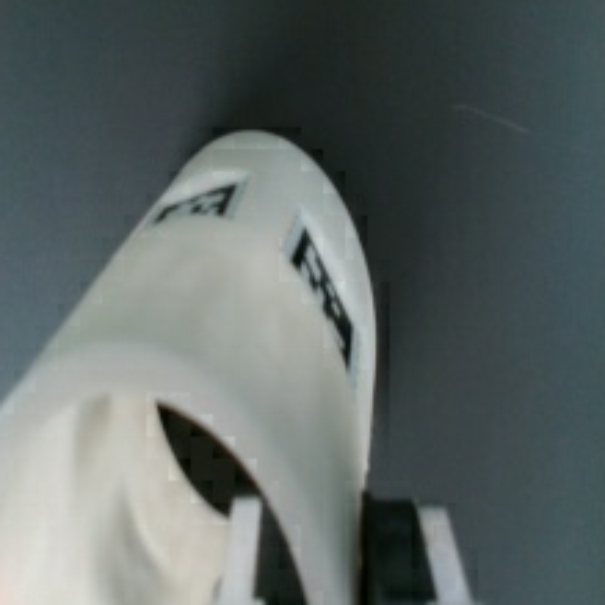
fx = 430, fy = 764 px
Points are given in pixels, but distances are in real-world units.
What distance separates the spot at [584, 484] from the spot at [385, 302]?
3.3 in
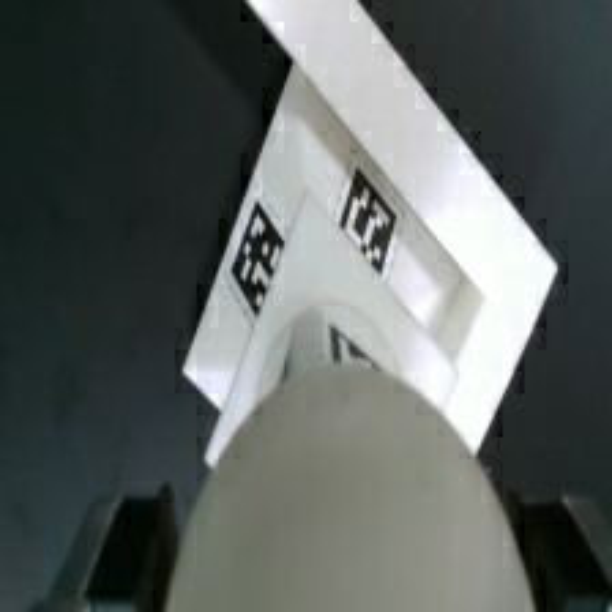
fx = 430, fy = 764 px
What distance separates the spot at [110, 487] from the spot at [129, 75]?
4.2 in
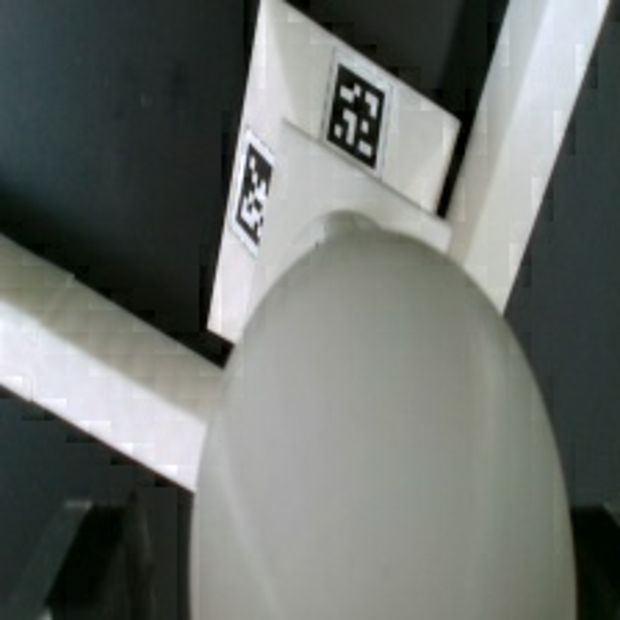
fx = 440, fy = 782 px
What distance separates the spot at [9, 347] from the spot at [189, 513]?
3.7 in
